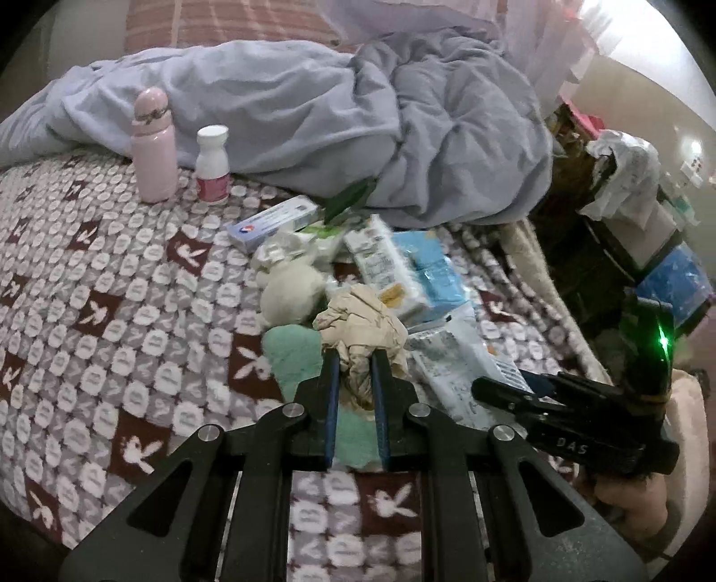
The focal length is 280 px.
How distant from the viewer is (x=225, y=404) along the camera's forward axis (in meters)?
0.183

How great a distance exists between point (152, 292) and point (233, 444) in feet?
0.775

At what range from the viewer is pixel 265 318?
0.232m

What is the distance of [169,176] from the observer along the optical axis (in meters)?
0.298

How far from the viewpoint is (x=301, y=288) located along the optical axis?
223 millimetres

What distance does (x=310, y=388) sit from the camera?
92 mm

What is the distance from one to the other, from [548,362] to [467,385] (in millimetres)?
190

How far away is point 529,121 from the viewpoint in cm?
31.0

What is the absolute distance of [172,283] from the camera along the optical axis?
0.775 ft

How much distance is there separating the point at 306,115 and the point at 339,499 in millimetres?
401

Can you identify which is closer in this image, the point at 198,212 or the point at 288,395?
the point at 288,395

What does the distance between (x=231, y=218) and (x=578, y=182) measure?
157.7 centimetres

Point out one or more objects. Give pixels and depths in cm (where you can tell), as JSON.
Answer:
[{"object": "wrapper", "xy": [452, 371], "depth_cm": 20.2}, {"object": "rumpled grey duvet", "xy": [403, 125], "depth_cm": 31.5}, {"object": "pink flask", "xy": [155, 145], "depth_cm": 24.6}, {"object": "green cloth", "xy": [296, 353], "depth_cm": 19.3}, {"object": "toothpaste box", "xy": [273, 224]}, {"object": "crumpled beige tissue", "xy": [363, 330], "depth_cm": 12.9}]

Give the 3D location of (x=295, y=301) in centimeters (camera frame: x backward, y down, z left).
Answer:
(-22.1, 0.7, 4.7)

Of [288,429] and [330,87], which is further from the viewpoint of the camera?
[330,87]

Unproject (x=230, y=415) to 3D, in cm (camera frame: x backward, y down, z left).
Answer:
(-18.0, 9.2, 9.3)

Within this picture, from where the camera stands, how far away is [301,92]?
28.9 cm

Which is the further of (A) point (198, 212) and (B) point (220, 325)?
(A) point (198, 212)
